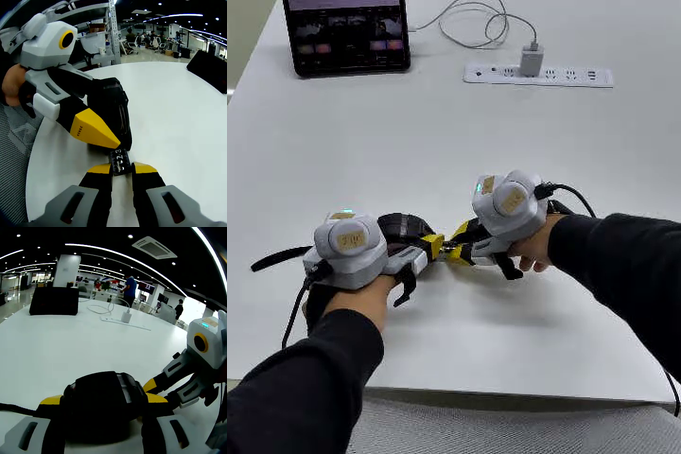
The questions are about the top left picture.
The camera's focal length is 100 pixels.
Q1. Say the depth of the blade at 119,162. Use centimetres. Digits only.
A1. 11.2

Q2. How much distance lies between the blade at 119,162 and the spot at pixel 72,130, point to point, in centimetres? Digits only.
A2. 6.7

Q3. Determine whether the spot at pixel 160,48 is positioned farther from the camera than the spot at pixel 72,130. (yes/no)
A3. Yes

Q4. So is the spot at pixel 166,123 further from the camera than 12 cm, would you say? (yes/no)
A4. Yes

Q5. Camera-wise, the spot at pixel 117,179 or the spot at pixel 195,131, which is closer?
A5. spot at pixel 117,179

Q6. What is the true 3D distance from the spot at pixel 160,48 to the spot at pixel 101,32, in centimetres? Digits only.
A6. 429.2

